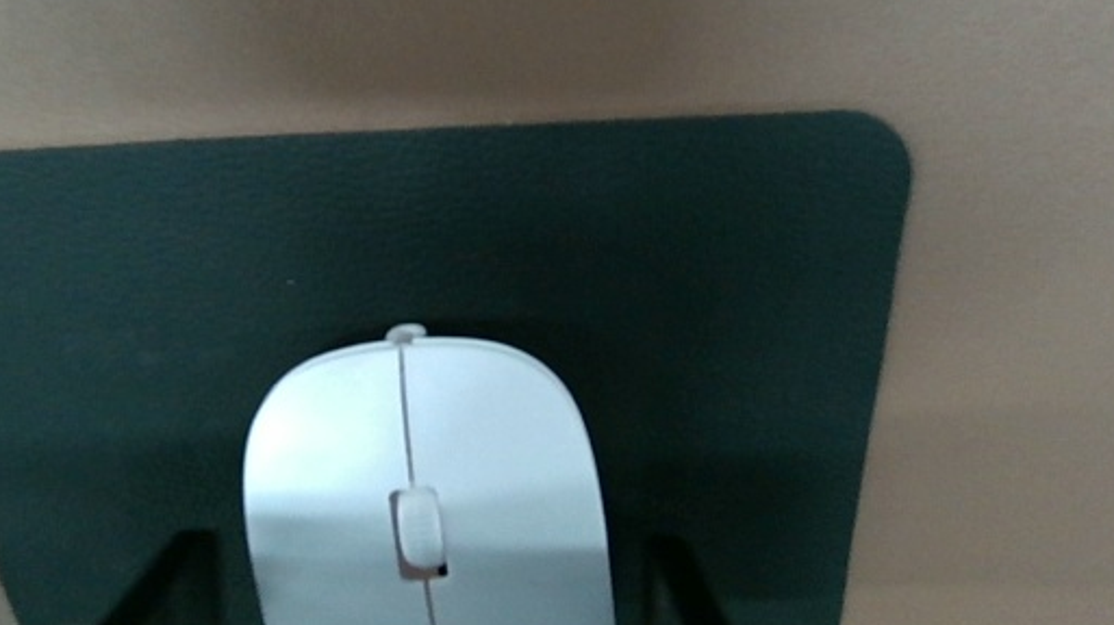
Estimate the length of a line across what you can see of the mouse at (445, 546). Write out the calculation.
Actual size ~ 5.8 cm
Opposite edges: (251, 566), (605, 530)
Size in the image = sqrt((605 - 251)**2 + (566 - 530)**2) = 356 px
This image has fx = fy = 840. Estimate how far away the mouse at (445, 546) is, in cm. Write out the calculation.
Depth = focal length * actual size / size in the image = 840 * 5.8 / 356 = 13.7 cm
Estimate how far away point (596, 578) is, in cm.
13.7
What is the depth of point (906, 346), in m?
0.140
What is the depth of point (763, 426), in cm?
14.6
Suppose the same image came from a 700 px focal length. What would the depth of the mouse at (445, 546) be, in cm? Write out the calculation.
Depth = focal length * actual size / size in the image = 700 * 5.8 / 356 = 11.4 cm
